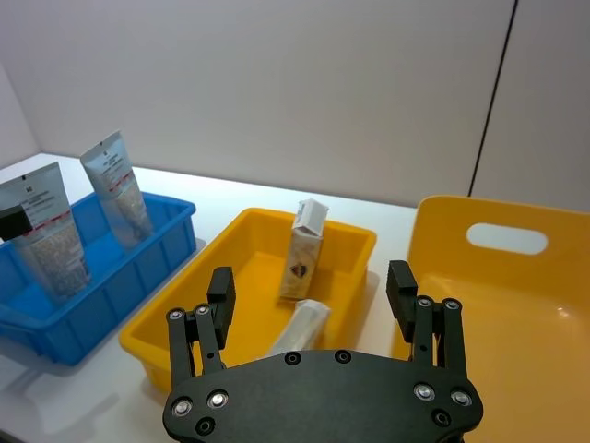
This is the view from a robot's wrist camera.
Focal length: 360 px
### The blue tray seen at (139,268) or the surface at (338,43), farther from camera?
surface at (338,43)

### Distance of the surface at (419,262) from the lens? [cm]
44.9

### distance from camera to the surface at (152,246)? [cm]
43.6

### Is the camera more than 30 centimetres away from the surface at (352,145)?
yes

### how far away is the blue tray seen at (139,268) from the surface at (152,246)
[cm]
2.9

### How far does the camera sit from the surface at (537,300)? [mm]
420

